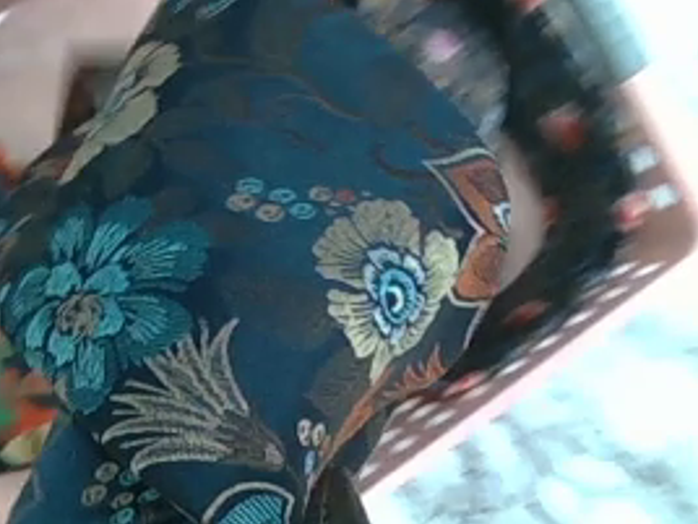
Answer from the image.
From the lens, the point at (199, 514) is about 10.8 centimeters away.
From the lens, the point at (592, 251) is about 35.9 centimeters away.
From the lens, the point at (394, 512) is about 39.5 centimeters away.
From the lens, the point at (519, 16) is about 34.4 centimeters away.
